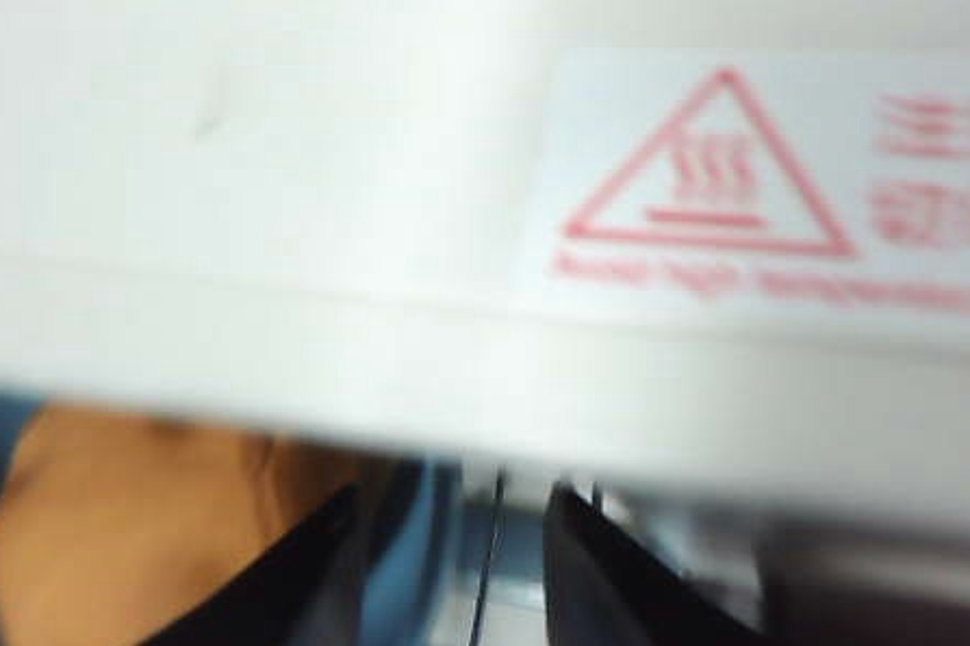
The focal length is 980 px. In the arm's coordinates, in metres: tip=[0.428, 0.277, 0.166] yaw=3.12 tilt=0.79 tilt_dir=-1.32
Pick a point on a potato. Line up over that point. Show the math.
Potato: at (116, 545)
Going straight down, the gripper lands at: (455, 510)
Gap right in the image ~ -0.060 m
Gap up in the image ~ -0.001 m
Image right, in the arm's axes = (cos(yaw), sin(yaw)) = (cos(3.12), sin(3.12)) = (-1.000, 0.022)
Image up, in the arm's axes = (-sin(yaw), cos(yaw)) = (-0.022, -1.000)
Move = gap right * image right + gap up * image up = -0.060 * (-1.000, 0.022) + (-0.001) * (-0.022, -1.000) = (0.060, 0.000) m
Goal = tip + move = (0.428, 0.277) + (0.060, 0.000) = (0.488, 0.277) m
Length of the move = sqrt(0.060**2 + 0.000**2) = 0.060 m
Lined up to begin with (within 0.02 m)? 0.060 >= 0.02, so no
